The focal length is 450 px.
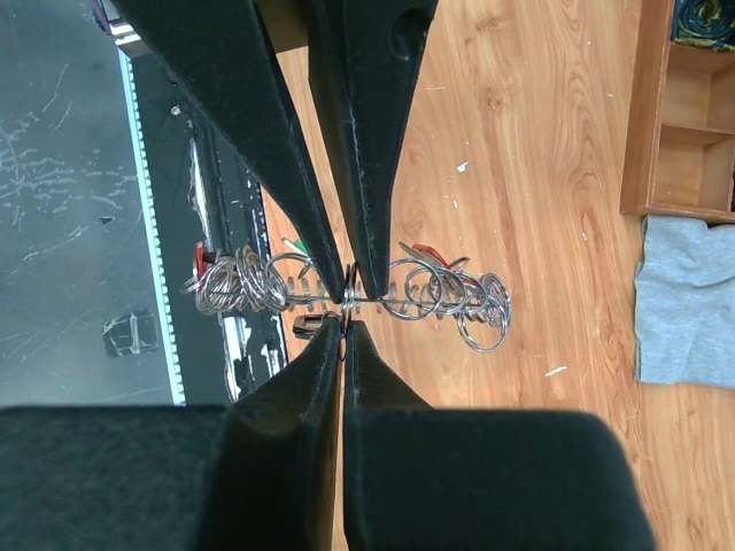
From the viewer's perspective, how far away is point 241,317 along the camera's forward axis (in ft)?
1.613

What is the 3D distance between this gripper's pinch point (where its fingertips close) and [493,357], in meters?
0.391

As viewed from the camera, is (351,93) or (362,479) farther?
(351,93)

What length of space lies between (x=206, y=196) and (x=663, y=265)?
1.667 feet

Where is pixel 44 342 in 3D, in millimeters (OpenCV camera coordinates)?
(-350, 77, 484)

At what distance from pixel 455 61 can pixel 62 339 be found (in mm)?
535

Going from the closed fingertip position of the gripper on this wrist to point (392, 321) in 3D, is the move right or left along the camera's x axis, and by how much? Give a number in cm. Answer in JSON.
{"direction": "right", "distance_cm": 3.8}

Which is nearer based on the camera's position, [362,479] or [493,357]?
[362,479]

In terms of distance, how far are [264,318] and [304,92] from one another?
25.6 cm

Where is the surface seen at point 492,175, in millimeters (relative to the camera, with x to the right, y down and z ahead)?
(145, -110, 504)

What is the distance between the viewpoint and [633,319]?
50.6cm

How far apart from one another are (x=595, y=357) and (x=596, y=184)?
19.8 centimetres

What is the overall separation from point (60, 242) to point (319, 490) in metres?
0.536

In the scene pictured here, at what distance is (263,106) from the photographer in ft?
0.276

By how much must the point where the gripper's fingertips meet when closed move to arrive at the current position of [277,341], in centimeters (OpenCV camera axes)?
(-8.9, 5.7, 34.4)

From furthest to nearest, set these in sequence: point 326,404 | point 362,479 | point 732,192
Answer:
point 732,192 > point 326,404 > point 362,479

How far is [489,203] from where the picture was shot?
0.503 m

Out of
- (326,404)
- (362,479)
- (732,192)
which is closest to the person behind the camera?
(362,479)

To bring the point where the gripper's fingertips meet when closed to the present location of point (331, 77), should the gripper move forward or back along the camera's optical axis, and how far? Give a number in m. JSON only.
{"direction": "back", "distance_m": 0.059}

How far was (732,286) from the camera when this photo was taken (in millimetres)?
479

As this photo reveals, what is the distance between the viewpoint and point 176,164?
490 millimetres

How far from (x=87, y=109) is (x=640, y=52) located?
2.044ft

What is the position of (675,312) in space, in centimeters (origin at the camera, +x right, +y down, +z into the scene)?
(34.3, 4.4, 48.7)

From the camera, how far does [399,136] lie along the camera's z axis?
98mm

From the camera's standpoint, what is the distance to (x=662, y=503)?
505 mm

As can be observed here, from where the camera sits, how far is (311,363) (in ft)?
0.339

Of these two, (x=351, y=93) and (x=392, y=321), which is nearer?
(x=351, y=93)
